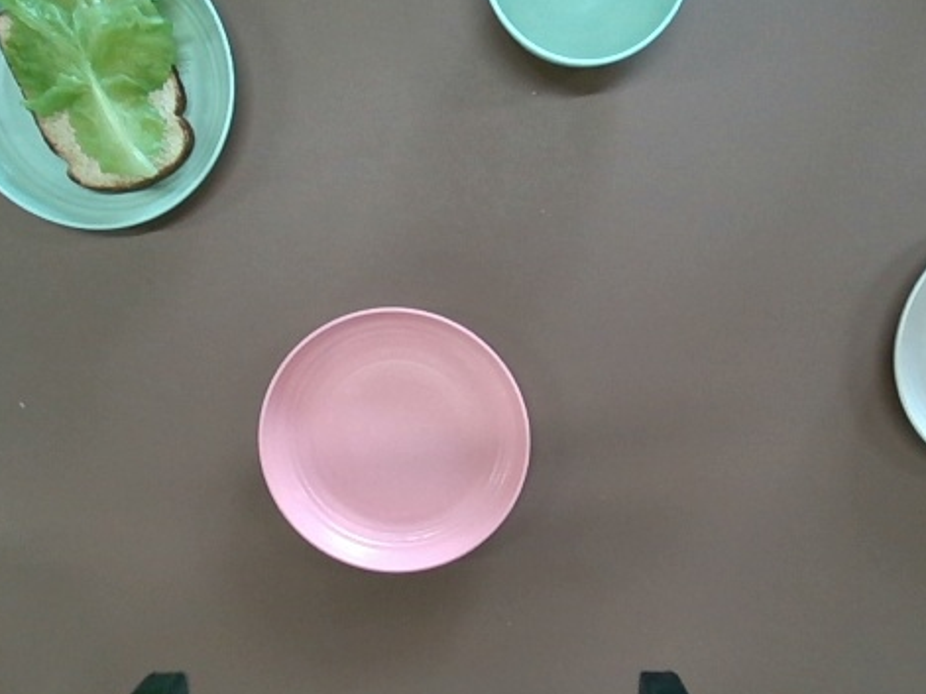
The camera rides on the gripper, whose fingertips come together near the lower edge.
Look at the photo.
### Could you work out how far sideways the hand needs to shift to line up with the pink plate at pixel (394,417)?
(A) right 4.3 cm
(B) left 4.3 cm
(B) left 4.3 cm

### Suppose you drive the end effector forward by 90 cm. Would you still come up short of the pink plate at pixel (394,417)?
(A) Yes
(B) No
(B) No

